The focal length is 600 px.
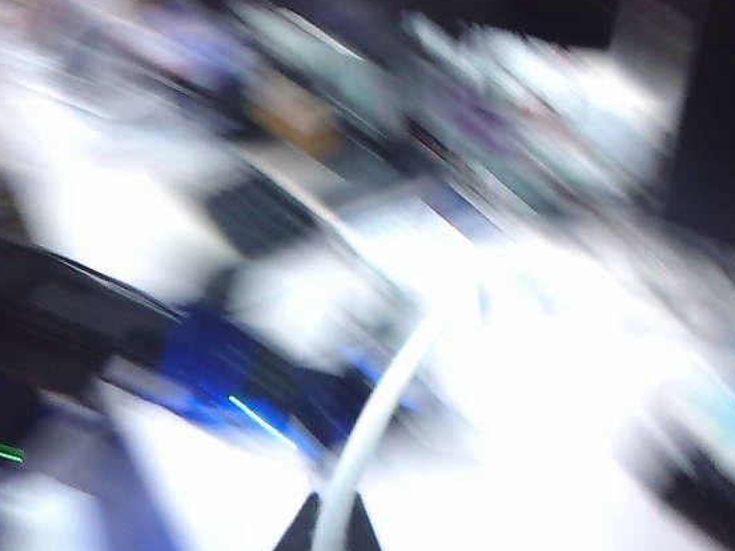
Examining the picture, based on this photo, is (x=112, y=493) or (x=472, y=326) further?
(x=472, y=326)

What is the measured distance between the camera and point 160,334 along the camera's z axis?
1.158 feet

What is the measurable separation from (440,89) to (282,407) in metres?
0.72

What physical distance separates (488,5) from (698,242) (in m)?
0.60

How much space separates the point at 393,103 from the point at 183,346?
0.78 m

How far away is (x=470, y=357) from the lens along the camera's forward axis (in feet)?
2.14

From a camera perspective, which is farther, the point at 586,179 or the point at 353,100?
the point at 353,100

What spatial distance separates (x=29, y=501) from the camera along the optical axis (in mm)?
579

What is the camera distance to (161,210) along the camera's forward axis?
1.05m

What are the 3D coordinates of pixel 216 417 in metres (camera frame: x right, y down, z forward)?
(-0.089, 0.084, 0.365)

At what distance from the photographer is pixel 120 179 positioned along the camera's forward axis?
117.8cm

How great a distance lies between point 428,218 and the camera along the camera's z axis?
874mm

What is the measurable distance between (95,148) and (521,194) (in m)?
0.92

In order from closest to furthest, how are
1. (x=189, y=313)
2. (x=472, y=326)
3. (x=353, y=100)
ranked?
(x=189, y=313) < (x=472, y=326) < (x=353, y=100)

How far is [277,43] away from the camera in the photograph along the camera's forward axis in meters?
1.32

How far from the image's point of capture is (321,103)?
1.17m

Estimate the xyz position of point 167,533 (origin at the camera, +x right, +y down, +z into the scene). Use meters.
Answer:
(-0.172, 0.221, 0.536)
